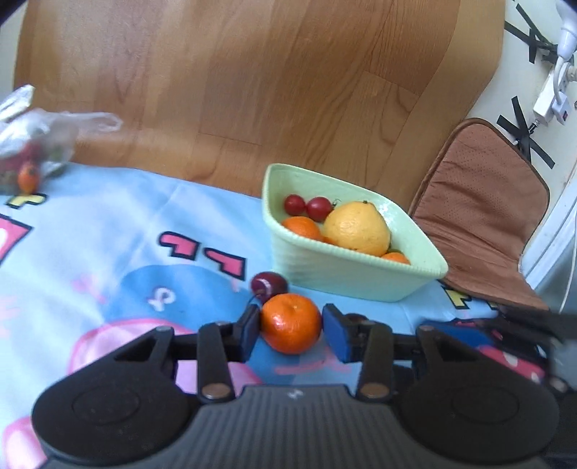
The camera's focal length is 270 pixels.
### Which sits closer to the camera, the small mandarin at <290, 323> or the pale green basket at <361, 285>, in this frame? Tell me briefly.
The small mandarin, it seems.

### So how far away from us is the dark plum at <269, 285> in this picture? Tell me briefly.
About 0.18 m.

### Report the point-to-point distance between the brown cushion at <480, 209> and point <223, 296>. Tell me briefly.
The distance is about 0.44 m.

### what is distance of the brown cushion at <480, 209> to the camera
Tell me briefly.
Maybe 0.39 m.

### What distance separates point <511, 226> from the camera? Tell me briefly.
0.41 m or so.

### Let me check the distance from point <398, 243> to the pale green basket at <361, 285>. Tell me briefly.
I'd say 0.12 m.

